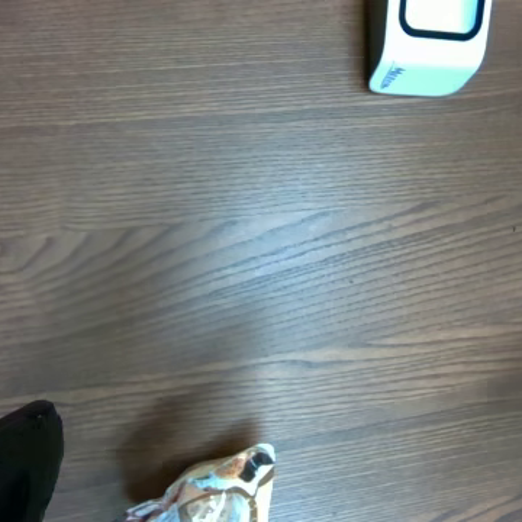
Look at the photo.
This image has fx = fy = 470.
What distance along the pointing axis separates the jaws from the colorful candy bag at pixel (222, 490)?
162 millimeters.

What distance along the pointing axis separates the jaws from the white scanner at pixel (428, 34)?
351 millimeters.

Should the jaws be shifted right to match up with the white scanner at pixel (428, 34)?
Yes.

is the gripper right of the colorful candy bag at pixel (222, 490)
Yes.

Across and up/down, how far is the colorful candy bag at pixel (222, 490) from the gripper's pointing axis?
59 millimeters left, then 227 millimeters down.

